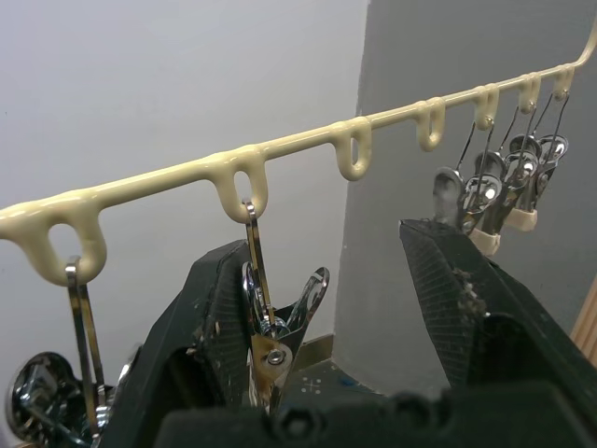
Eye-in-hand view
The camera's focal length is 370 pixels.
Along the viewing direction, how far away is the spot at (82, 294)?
8.7 cm.

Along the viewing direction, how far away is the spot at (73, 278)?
8.0 cm.

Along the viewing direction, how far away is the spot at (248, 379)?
8.4 cm.

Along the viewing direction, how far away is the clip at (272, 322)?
9.1 cm.

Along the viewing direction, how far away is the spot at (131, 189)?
8.3 cm.

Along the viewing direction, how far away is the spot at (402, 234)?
11.0 cm.

